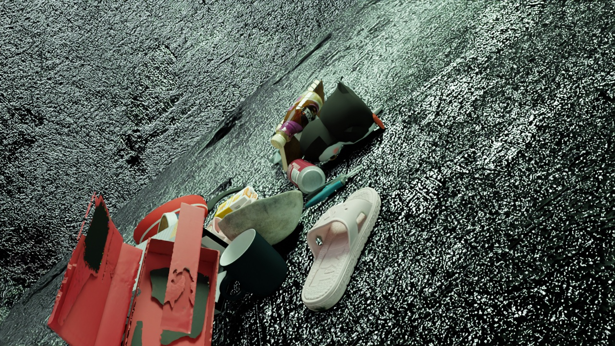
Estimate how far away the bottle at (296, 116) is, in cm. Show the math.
Edges: (318, 95), (273, 146)
True size across the line of sight ≈ 16.3 cm
Size in pixels = √((318 - 273)² + (146 - 95)²) = 68 px
Focal length ≈ 440 px
Distance = focal length · true size / size in pixels = 440 · 16.3 / 68 = 105.5 cm
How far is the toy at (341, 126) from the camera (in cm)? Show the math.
Edges: (357, 95), (308, 161)
True size across the line of sight ≈ 18.9 cm
Size in pixels = √((357 - 308)² + (161 - 95)²) = 82 px
Distance = focal length · true size / size in pixels = 440 · 18.9 / 82 = 101.4 cm
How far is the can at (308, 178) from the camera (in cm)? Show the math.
Edges: (291, 161), (320, 187)
True size across the line of sight ≈ 8.7 cm
Size in pixels = √((320 - 291)² + (187 - 161)²) = 39 px
Distance = focal length · true size / size in pixels = 440 · 8.7 / 39 = 98.2 cm
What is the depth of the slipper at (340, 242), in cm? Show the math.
Edges: (365, 187), (310, 309)
True size across the line of sight ≈ 21.4 cm
Size in pixels = √((365 - 310)² + (309 - 187)²) = 134 px
Distance = focal length · true size / size in pixels = 440 · 21.4 / 134 = 70.3 cm
